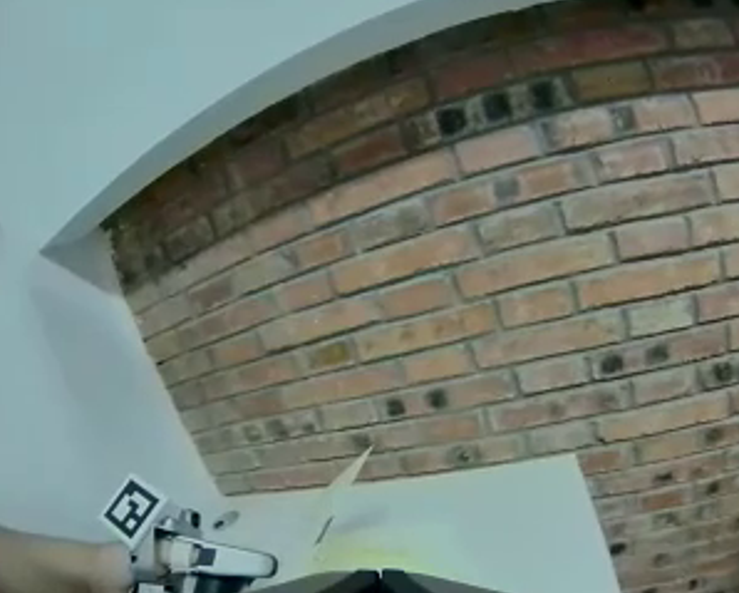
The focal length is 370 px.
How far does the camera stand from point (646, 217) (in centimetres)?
48.2

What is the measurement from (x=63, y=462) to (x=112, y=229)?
491 mm

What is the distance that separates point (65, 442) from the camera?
581 millimetres

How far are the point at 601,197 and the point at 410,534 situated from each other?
587 millimetres

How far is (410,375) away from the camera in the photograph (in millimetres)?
618

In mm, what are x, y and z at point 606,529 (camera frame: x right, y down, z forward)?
(469, 432, 553)

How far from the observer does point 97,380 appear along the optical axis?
670mm

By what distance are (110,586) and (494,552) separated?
469mm

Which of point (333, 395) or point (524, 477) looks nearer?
point (524, 477)

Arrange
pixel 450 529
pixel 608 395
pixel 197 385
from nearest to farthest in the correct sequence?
1. pixel 450 529
2. pixel 608 395
3. pixel 197 385

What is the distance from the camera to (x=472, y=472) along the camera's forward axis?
60.2 centimetres

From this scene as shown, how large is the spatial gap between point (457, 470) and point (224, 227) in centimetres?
61.3

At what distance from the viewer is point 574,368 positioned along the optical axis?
21.20 inches

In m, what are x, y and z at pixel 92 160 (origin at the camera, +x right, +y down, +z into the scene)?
(-0.439, -0.240, 0.540)

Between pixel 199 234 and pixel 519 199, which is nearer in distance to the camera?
pixel 519 199

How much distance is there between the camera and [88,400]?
640 mm

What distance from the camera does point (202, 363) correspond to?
738 millimetres

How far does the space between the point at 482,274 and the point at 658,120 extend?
35.0cm

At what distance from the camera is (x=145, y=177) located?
599 millimetres

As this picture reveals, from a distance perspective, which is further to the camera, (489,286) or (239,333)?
(239,333)

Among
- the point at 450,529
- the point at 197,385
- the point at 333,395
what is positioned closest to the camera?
the point at 450,529

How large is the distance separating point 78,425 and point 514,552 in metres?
0.81

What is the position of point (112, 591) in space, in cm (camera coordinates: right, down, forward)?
(-26.7, 27.6, 25.7)
